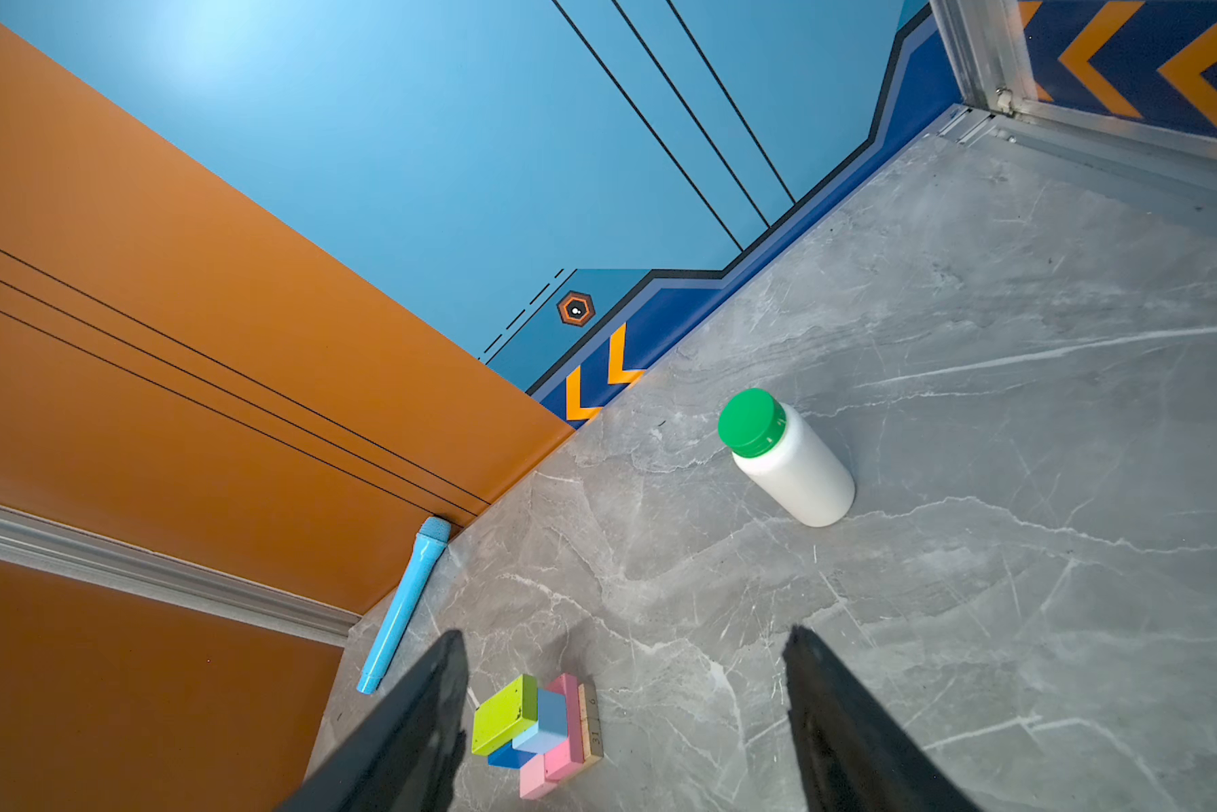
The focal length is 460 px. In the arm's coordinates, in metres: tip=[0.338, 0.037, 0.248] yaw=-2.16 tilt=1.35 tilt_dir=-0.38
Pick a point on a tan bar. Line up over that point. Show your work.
Tan bar: pixel (591, 724)
Where the gripper would land: (964, 787)
Error right in the image: about -0.243 m
Error up in the image: about 0.058 m
Image right, in the arm's axes = (cos(yaw), sin(yaw)) = (cos(-2.16), sin(-2.16)) = (-0.556, -0.831)
Image up, in the arm's axes = (-sin(yaw), cos(yaw)) = (0.831, -0.556)
Move = error right * image right + error up * image up = -0.243 * (-0.556, -0.831) + 0.058 * (0.831, -0.556) = (0.183, 0.170) m
Target = tip + move = (0.338, 0.037) + (0.183, 0.170) = (0.521, 0.207) m
Length of the move = sqrt(0.183^2 + 0.170^2) = 0.250 m
Already lined up (within 0.02 m)? 0.250 >= 0.02, so no
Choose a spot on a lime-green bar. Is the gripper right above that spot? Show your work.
Lime-green bar: pixel (504, 714)
Where the gripper would land: (964, 787)
Error right in the image: about -0.270 m
Error up in the image: about 0.059 m
Image right, in the arm's axes = (cos(yaw), sin(yaw)) = (cos(-2.16), sin(-2.16)) = (-0.556, -0.831)
Image up, in the arm's axes = (-sin(yaw), cos(yaw)) = (0.831, -0.556)
Move = error right * image right + error up * image up = -0.270 * (-0.556, -0.831) + 0.059 * (0.831, -0.556) = (0.199, 0.192) m
Target = tip + move = (0.338, 0.037) + (0.199, 0.192) = (0.537, 0.229) m
Length of the move = sqrt(0.199^2 + 0.192^2) = 0.277 m
Lined up (within 0.02 m)? 0.277 >= 0.02, so no
